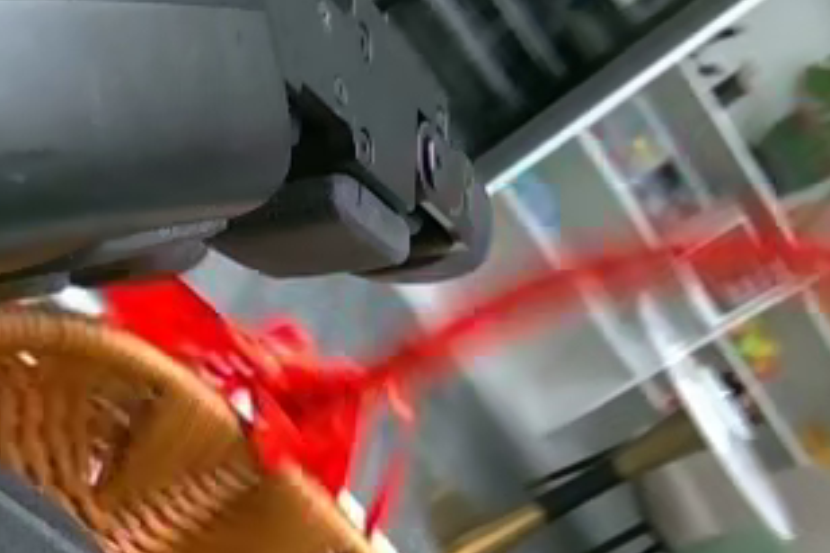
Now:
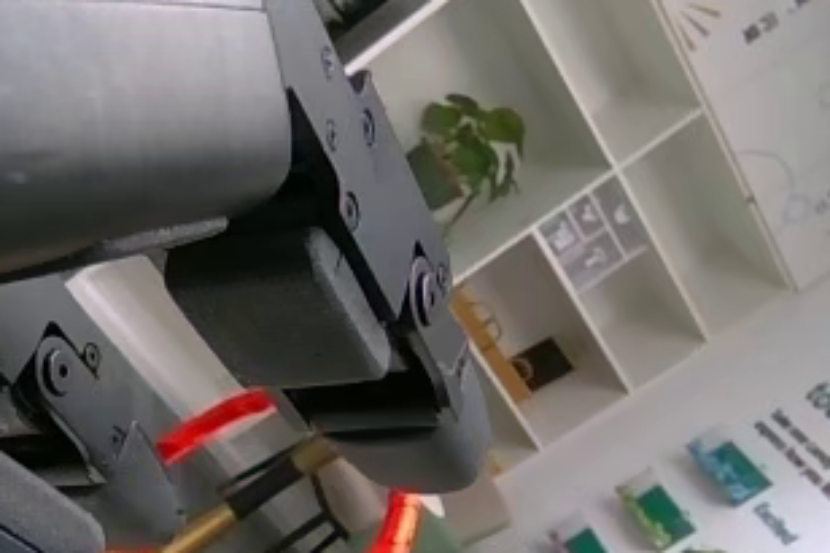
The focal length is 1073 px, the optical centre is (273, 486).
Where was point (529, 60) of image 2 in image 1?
out of view
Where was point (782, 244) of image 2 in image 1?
out of view
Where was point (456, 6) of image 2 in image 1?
out of view
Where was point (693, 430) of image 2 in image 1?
out of view
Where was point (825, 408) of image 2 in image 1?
out of view
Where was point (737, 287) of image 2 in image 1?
out of view
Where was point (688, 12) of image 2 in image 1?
out of view
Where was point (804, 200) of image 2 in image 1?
out of view
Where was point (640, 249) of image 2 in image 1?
out of view
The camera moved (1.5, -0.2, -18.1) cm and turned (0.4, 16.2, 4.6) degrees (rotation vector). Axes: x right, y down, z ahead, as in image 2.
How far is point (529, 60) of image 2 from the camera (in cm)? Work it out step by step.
Match in image 1: out of view, so can't triangulate
Estimated depth ≈ 347.9 cm
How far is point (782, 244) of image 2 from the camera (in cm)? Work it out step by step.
Match in image 1: out of view, so can't triangulate
Estimated depth ≈ 358.9 cm
